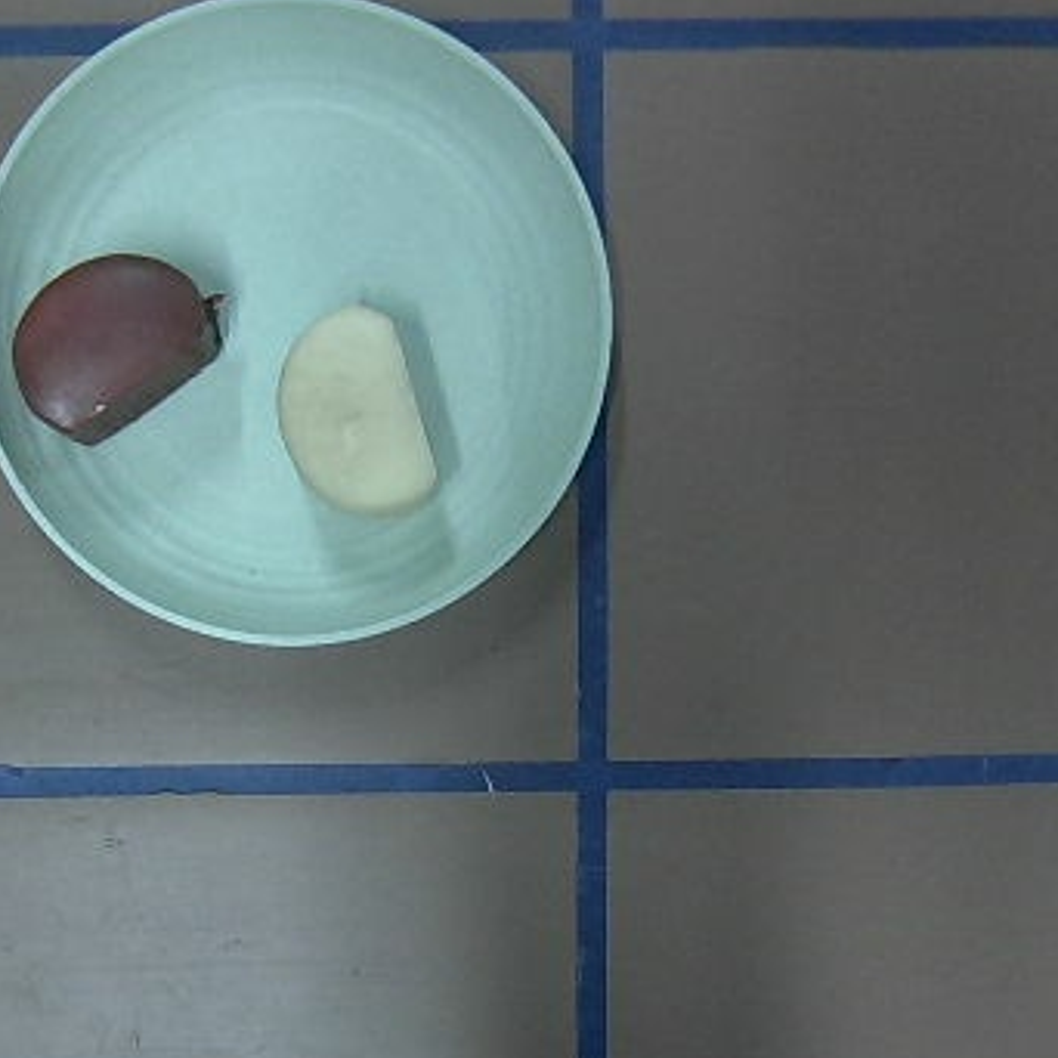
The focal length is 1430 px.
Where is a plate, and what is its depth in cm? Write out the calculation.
Pixel: (317, 153)
Edge pixels: (0, 462), (578, 173)
Size in pixels = sqrt((578 - 0)^2 + (462 - 173)^2) = 646 px
Real size: about 20.0 cm
Depth = focal length * real size / size in pixels = 1430 * 20.0 / 646 = 44.3 cm
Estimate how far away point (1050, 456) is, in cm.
47.1
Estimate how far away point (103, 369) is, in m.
0.428
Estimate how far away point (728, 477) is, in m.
0.471
